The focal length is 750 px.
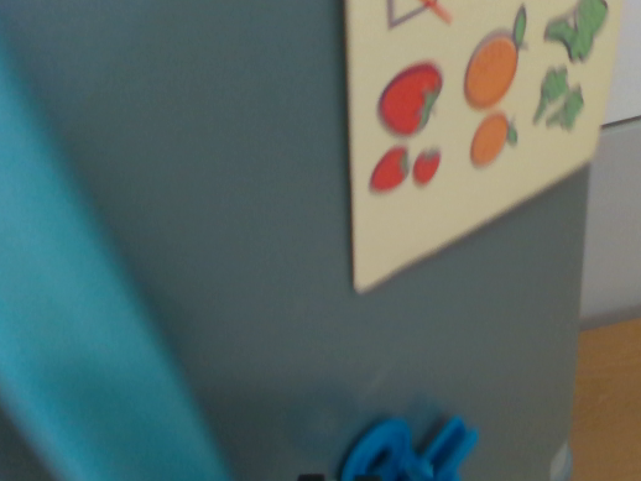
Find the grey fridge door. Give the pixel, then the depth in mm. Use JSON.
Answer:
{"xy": [224, 249], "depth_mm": 122}

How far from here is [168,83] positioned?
4.05 inches

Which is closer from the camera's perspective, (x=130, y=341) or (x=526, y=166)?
(x=130, y=341)

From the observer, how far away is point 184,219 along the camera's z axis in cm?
11.4

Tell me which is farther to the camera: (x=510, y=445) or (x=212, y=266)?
(x=510, y=445)

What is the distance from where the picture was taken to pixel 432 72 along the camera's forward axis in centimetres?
13.4

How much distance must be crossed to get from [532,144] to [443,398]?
7.4cm

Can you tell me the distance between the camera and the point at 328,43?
119mm

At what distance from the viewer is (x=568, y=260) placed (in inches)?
8.85

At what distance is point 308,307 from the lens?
143 mm

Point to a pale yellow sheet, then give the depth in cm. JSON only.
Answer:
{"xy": [472, 100], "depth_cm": 14.4}

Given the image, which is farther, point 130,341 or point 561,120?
point 561,120

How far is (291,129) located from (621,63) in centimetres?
36.4

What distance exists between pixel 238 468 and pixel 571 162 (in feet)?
0.33

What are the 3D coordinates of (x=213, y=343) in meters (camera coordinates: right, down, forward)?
(-0.018, 0.017, 0.129)

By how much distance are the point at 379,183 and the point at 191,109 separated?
1.76 inches

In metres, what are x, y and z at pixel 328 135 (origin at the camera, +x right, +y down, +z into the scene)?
(0.001, -0.018, 0.128)

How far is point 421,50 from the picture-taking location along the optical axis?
0.13 m

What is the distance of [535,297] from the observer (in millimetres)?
218

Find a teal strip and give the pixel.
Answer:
(51, 309)
